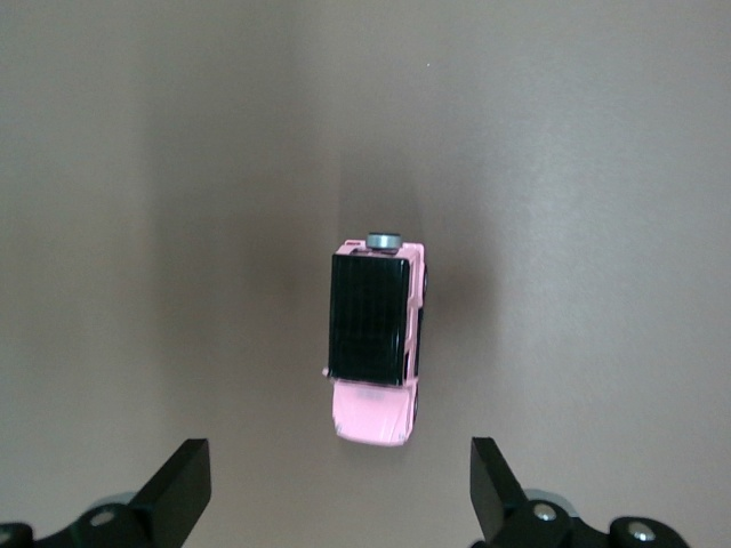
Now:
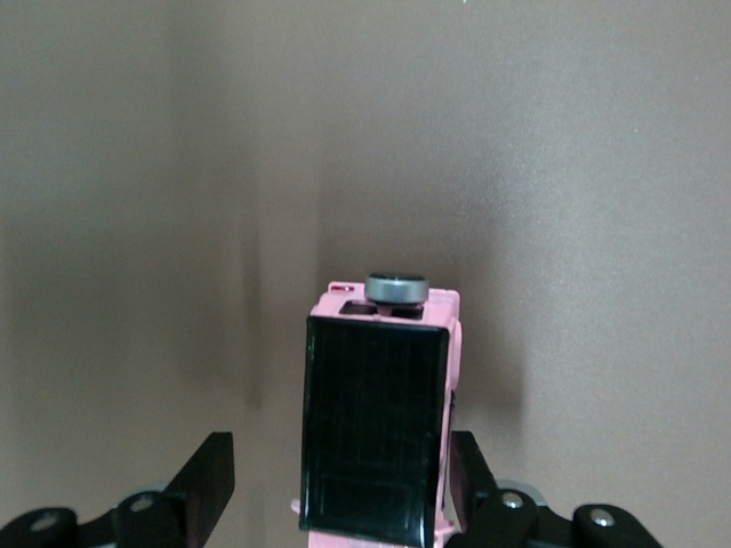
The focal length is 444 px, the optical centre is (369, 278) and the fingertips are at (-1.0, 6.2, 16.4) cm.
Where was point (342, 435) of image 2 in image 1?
[351, 320]
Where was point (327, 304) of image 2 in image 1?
[343, 249]
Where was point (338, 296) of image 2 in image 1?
[350, 246]
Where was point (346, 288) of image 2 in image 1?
[355, 243]
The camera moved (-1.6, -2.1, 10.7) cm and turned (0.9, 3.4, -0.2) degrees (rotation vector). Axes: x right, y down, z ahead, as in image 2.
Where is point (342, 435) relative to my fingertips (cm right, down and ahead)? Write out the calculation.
In image 1: (351, 320)
Lens distortion: small
Without the rotation = (351, 320) rotated by (-0.9, -3.4, 0.2) degrees = (324, 327)
Parallax in y = 327 - 435 = -108 px
Pixels from centre = 327 - 278 = 49 px
Depth = (focal length · move down - pixels from centre · move ahead) / parallax = (444 · (-2.1) - 49 · 10.7) / (-108) = (-932.4 - 524.3) / (-108) = -1456.7 / (-108) = 13.5 cm
Right of the camera = (x - centre x) · depth / focal length = (342 - 369) · 13.5 / 444 = -0.8 cm
Down from the camera = (y - centre y) · depth / focal length = (435 - 278) · 13.5 / 444 = 4.8 cm
From the fingertips = (right, down, depth) - fingertips = (-0.8, 4.8, 13.5) - (-1.0, 6.2, 16.4) = (0.2, -1.4, -2.9) cm
Between the fingers? maybe
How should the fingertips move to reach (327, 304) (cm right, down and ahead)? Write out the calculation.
In image 1: (343, 249)
Lens distortion: small
Without the rotation = (343, 249) rotated by (-0.9, -3.4, 0.2) degrees = (317, 256)
Parallax in y = 256 - 304 = -48 px
Pixels from centre = 256 - 278 = -22 px
Depth = (focal length · move down - pixels from centre · move ahead) / parallax = (444 · (-2.1) - (-22) · 10.7) / (-48) = (-932.4 - (-235.4)) / (-48) = -697 / (-48) = 14.5 cm
Right of the camera = (x - centre x) · depth / focal length = (327 - 369) · 14.5 / 444 = -1.4 cm
Down from the camera = (y - centre y) · depth / focal length = (304 - 278) · 14.5 / 444 = 0.8 cm
From the fingertips = (right, down, depth) - fingertips = (-1.4, 0.8, 14.5) - (-1.0, 6.2, 16.4) = (-0.4, -5.4, -1.9) cm
Between the fingers? no
